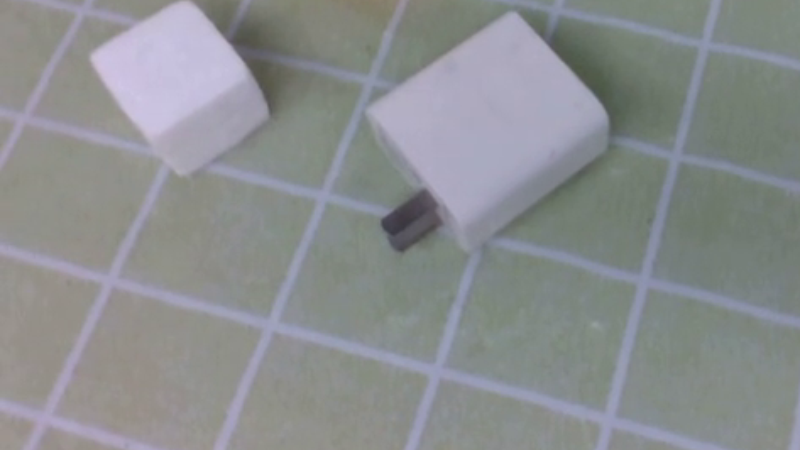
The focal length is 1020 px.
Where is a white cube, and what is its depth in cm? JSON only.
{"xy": [178, 82], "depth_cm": 29.4}
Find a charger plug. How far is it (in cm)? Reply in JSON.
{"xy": [487, 132], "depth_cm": 28.5}
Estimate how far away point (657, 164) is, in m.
0.314
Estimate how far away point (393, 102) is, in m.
0.290
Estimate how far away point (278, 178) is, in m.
0.312
